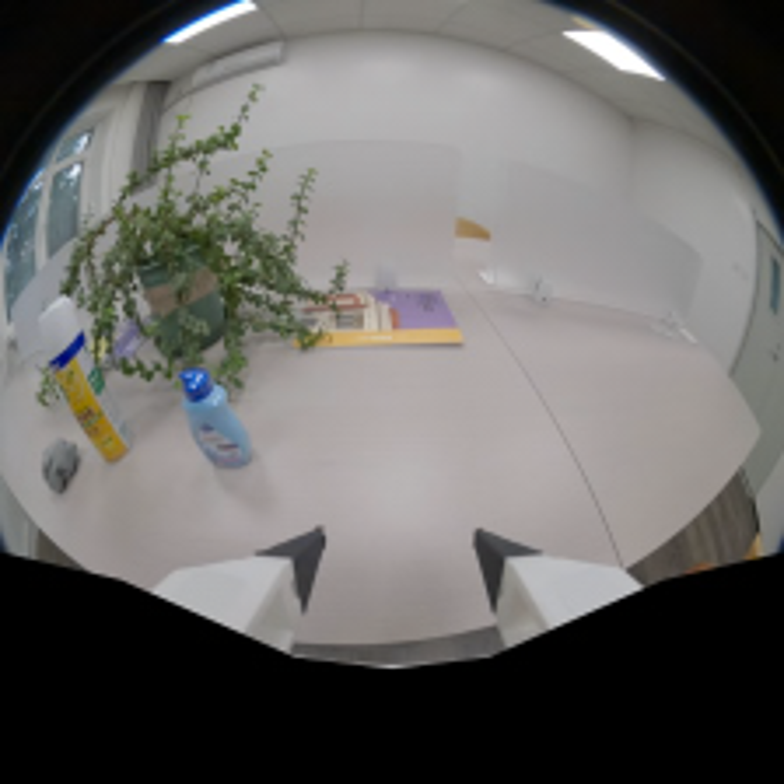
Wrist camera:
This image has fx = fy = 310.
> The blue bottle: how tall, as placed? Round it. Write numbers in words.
eleven centimetres
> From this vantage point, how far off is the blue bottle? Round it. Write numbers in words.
twenty-four centimetres
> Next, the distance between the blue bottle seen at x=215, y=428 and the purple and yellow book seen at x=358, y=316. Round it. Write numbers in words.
thirty-three centimetres
